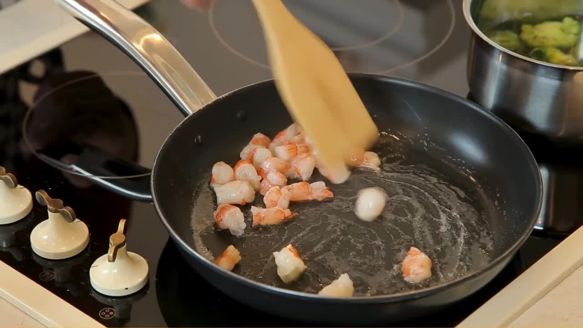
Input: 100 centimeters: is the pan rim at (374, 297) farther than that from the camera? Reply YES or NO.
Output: NO
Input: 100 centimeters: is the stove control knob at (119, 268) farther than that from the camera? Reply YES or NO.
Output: NO
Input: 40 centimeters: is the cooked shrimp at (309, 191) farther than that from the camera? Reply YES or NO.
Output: YES
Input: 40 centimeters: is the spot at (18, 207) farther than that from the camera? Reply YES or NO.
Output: YES
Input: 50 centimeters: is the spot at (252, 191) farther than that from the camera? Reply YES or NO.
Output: YES
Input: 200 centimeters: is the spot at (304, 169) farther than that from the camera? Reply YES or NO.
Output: NO
